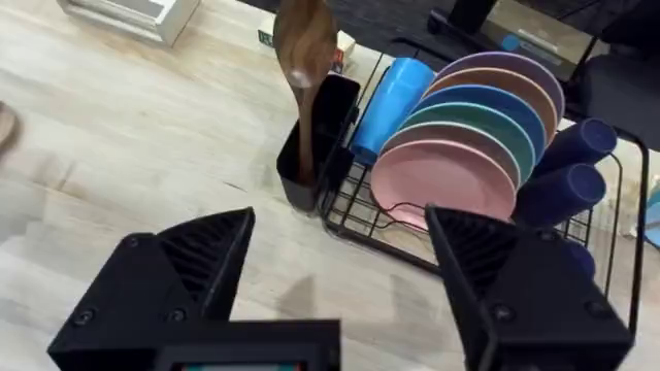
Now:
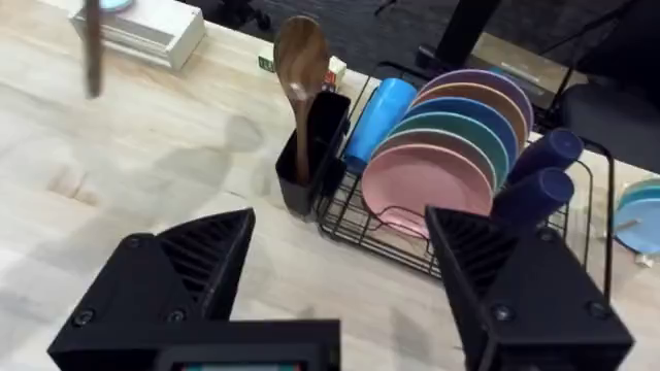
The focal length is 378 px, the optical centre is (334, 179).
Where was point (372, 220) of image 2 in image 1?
[381, 215]
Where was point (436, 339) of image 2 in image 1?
[446, 343]
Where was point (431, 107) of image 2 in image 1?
[448, 96]
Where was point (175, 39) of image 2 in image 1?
[165, 10]
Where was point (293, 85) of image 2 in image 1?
[296, 71]
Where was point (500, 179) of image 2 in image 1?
[525, 175]
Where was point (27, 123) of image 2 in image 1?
[6, 105]
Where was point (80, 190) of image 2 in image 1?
[67, 181]
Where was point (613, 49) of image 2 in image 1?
[644, 18]
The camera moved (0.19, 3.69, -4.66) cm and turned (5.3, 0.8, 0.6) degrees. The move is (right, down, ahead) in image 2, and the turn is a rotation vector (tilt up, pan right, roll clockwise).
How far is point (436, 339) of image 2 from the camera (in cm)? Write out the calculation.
Same point in image 1: (446, 343)
Lens distortion: small
Corrected for the turn = (446, 343) rotated by (-5.3, -0.8, -0.6) degrees = (447, 384)
Disparity in y = 384 - 339 = 45 px
Pixels from centre = 384 - 179 = 205 px
Depth = (focal length · move down - pixels from centre · move ahead) / disparity = (378 · 3.69 - 205 · (-4.66)) / 45 = (1394.82 - (-955.3)) / 45 = 2350.12 / 45 = 52.2 cm
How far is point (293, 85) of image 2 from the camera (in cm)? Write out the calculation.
Same point in image 1: (296, 71)
Lens distortion: small
Corrected for the turn = (296, 71) rotated by (-5.3, -0.8, -0.6) degrees = (291, 108)
Disparity in y = 108 - 85 = 23 px
Pixels from centre = 108 - 179 = -71 px
Depth = (focal length · move down - pixels from centre · move ahead) / disparity = (378 · 3.69 - (-71) · (-4.66)) / 23 = (1394.82 - 330.86) / 23 = 1063.96 / 23 = 46.3 cm
